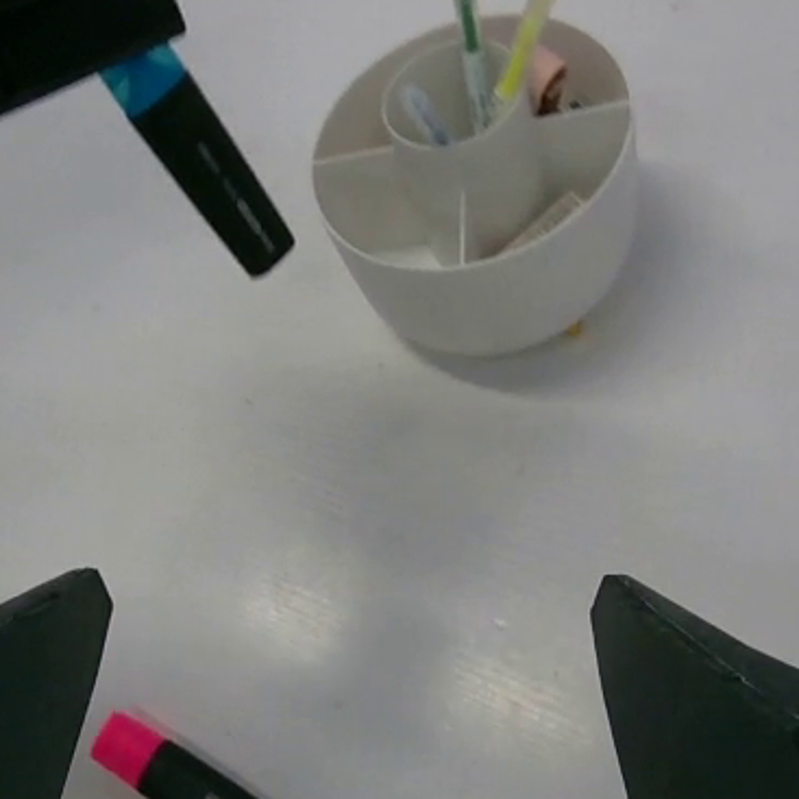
the blue highlighter width (real)	2.4 centimetres
real length of the blue highlighter	8.4 centimetres
